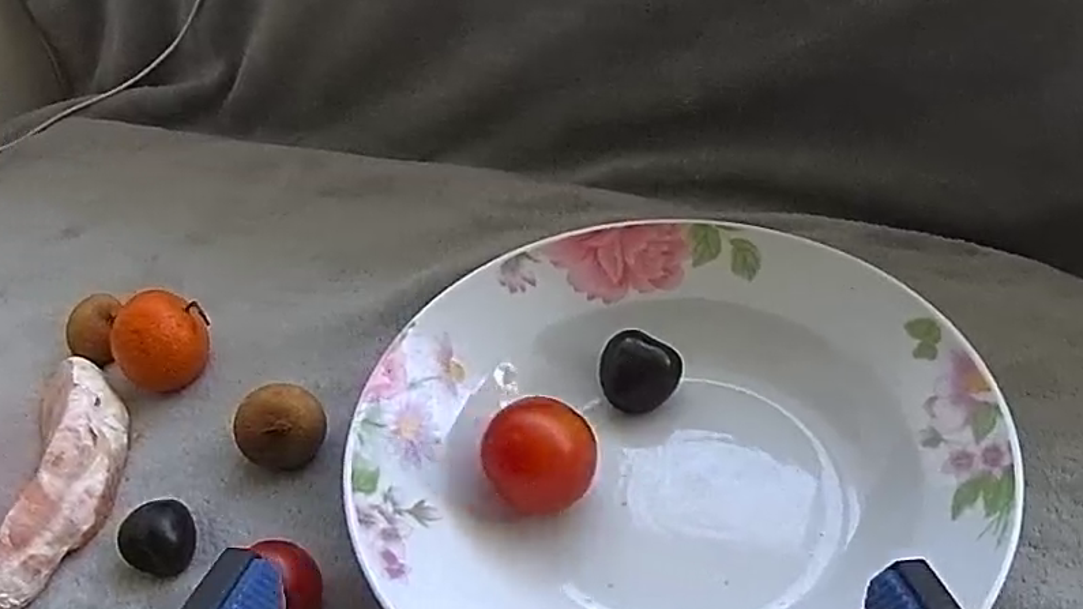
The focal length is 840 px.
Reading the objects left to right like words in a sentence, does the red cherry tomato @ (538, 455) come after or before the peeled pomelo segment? after
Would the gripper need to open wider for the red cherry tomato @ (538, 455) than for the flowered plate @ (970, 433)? no
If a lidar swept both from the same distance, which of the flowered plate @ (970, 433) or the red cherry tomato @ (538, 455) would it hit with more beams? the flowered plate
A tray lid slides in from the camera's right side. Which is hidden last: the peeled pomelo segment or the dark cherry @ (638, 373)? the peeled pomelo segment
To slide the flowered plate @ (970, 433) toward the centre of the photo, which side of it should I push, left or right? right
